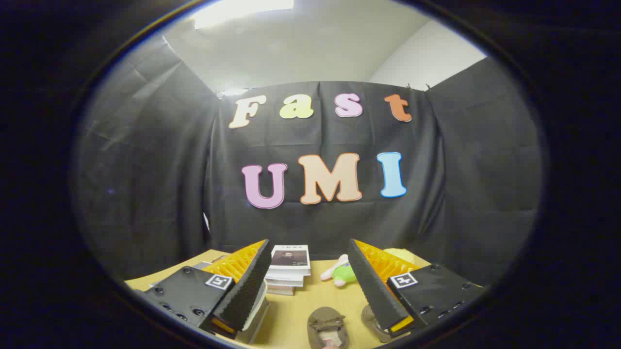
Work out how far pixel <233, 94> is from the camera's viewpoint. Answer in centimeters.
108.8 cm, roughly.

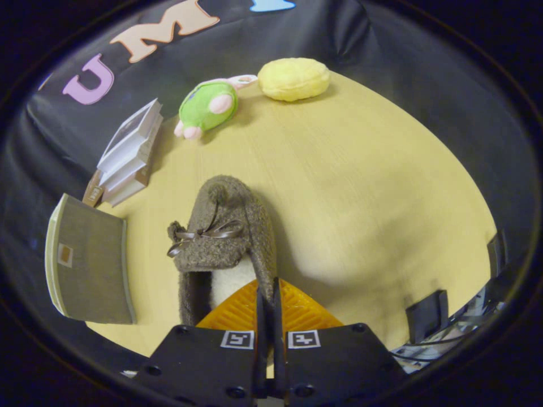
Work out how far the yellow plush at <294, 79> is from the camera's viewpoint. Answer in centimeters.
29.4 cm, roughly.

